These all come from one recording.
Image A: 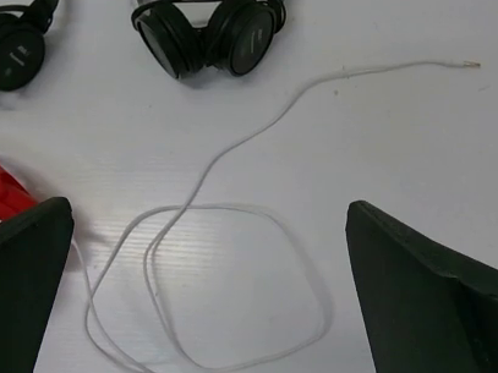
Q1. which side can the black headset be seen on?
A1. Left.

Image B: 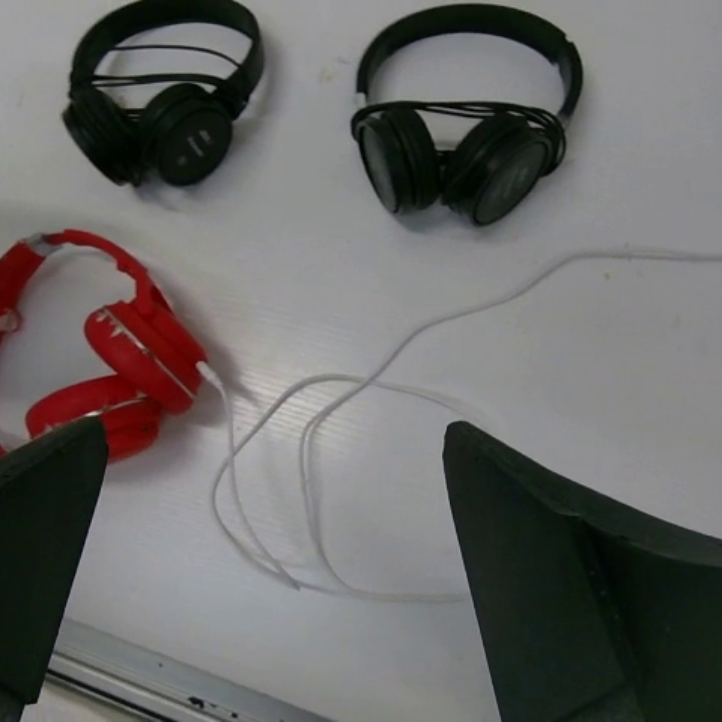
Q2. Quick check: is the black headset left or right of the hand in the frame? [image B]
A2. Left.

